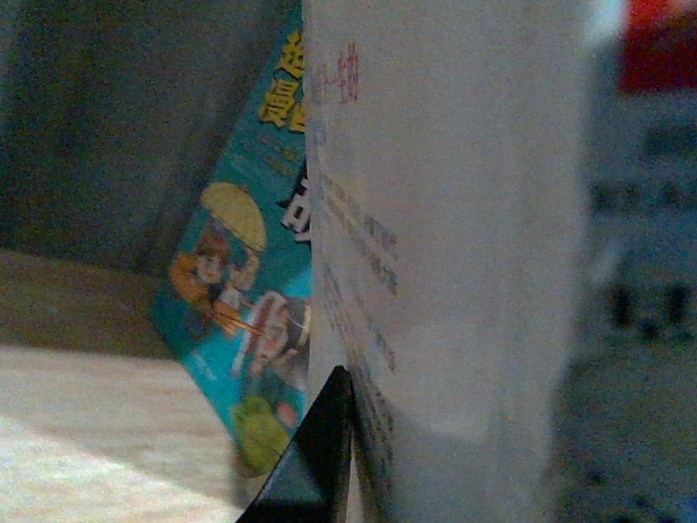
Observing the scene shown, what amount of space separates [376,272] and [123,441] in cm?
22.6

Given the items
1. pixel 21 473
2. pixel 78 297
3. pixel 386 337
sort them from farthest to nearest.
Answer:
pixel 78 297 → pixel 21 473 → pixel 386 337

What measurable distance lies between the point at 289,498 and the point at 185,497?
0.665ft

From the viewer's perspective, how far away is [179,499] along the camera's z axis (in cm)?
23.6

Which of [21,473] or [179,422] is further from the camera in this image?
[179,422]

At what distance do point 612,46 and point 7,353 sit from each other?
12.34 inches

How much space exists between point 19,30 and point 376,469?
1.519 feet

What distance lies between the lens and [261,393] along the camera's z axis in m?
0.285

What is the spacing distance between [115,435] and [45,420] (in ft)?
0.108

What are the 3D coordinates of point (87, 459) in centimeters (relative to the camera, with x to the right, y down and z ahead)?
(-12.0, 9.1, 23.2)

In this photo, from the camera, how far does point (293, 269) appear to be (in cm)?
29.0

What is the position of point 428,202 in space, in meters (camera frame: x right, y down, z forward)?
(0.010, -0.007, 0.065)

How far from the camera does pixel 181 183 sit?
491mm

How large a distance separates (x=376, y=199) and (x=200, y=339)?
276mm

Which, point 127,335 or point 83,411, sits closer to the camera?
point 83,411

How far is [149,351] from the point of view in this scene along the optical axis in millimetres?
336

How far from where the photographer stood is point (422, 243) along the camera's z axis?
66 millimetres

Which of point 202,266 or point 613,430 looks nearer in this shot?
point 613,430

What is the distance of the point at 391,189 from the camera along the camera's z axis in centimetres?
7.2

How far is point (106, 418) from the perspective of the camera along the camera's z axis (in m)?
0.262

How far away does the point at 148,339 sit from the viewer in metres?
0.348

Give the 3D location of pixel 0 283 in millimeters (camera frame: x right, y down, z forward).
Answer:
(-226, 14, 328)

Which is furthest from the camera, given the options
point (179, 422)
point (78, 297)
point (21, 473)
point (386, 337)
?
point (78, 297)
